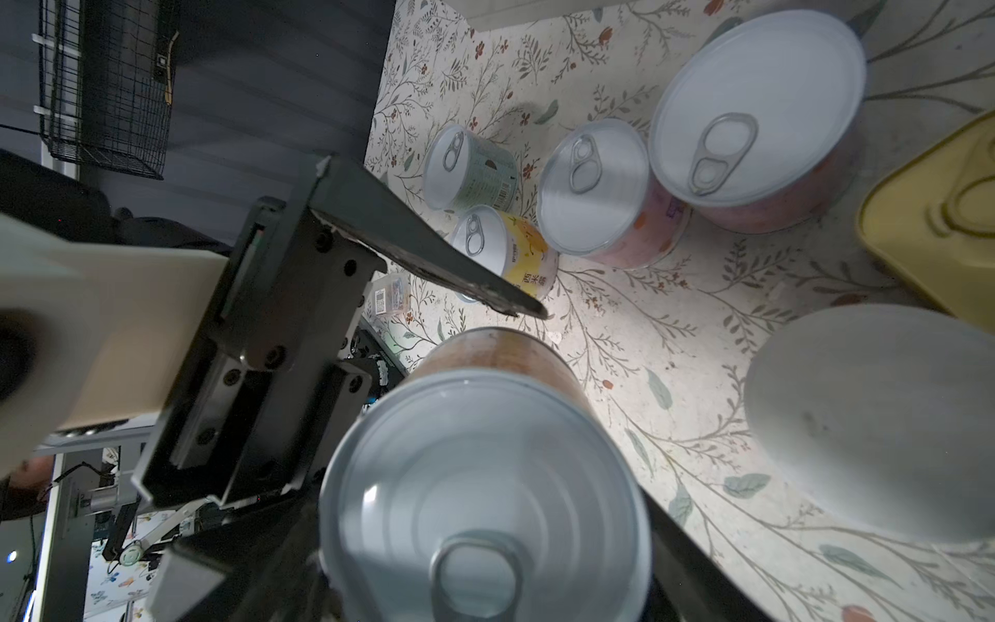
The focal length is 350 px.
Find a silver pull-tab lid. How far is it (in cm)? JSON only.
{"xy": [713, 165], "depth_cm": 15.8}
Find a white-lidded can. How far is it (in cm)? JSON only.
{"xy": [471, 171], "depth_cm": 30.2}
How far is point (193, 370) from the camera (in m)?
0.113
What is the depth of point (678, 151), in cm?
17.0
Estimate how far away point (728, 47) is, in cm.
15.6
